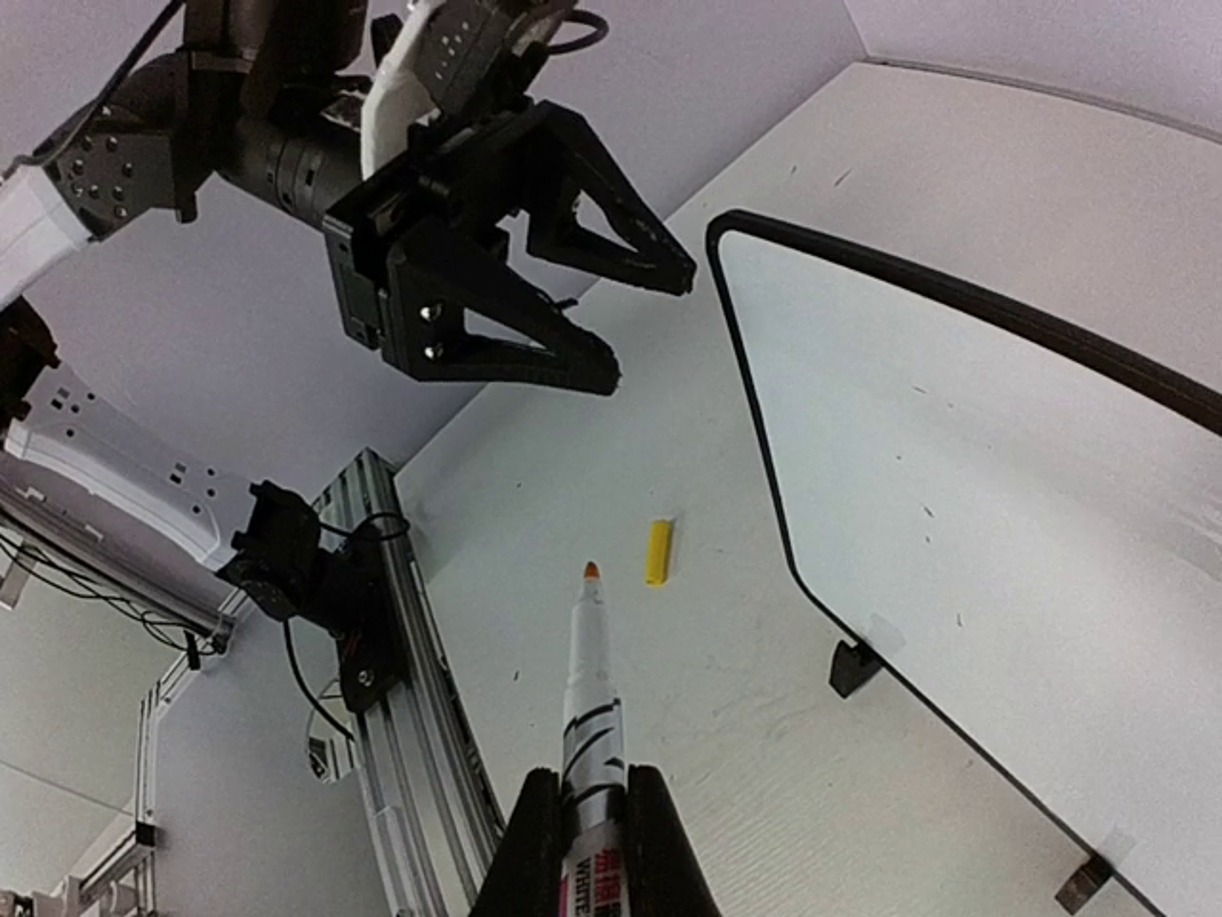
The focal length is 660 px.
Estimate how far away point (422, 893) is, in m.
0.358
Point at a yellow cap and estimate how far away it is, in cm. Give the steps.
Position in the image: (657, 551)
Opposite edges: (655, 587), (662, 521)
Span in the image = sqrt((662 - 655)^2 + (587 - 521)^2) = 66 px
True span ≈ 4.4 cm
Depth = focal length * true span / span in the image = 660 * 4.4 / 66 = 44.0 cm
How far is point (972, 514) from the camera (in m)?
0.164
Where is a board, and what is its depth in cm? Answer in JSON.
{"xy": [993, 478], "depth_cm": 14.8}
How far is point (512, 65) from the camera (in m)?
0.186
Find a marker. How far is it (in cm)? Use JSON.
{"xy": [594, 698], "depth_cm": 10.3}
